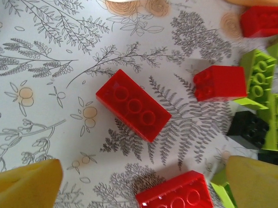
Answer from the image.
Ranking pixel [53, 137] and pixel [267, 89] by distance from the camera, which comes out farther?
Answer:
pixel [267, 89]
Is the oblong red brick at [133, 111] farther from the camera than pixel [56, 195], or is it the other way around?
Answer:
oblong red brick at [133, 111]
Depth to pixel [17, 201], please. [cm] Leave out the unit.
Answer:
6.3
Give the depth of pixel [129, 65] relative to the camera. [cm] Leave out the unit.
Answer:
17.7
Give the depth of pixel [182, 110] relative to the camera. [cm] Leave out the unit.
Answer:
18.4
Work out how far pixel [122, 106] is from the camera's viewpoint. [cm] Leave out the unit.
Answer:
14.7
